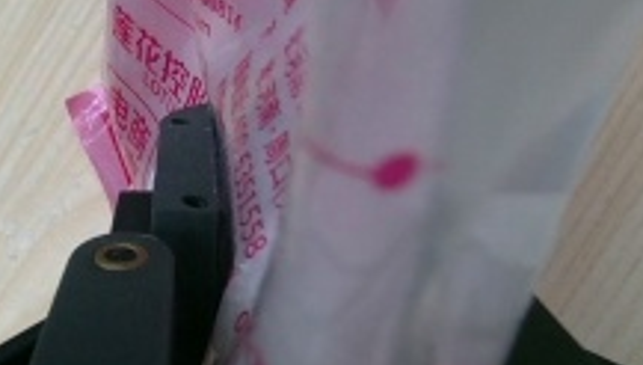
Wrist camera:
point column 214, row 316 distance to camera - 8.7 cm.
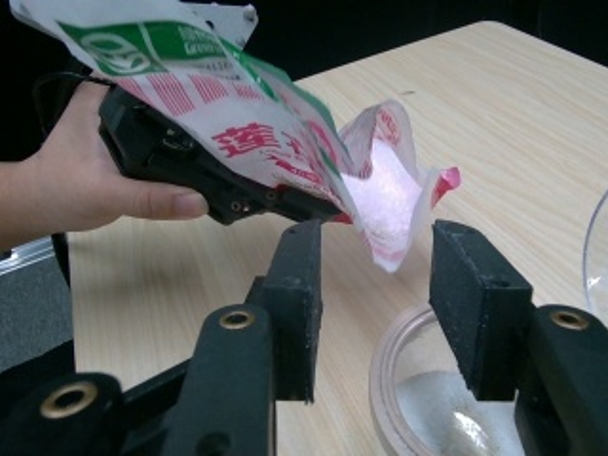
point column 103, row 422 distance to camera - 5.7 cm.
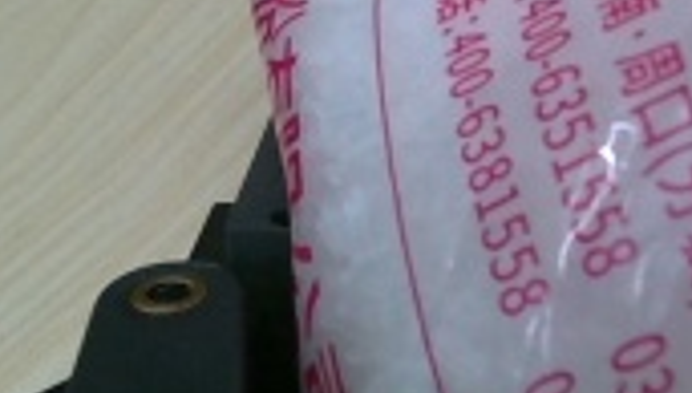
point column 78, row 10 distance to camera - 25.6 cm.
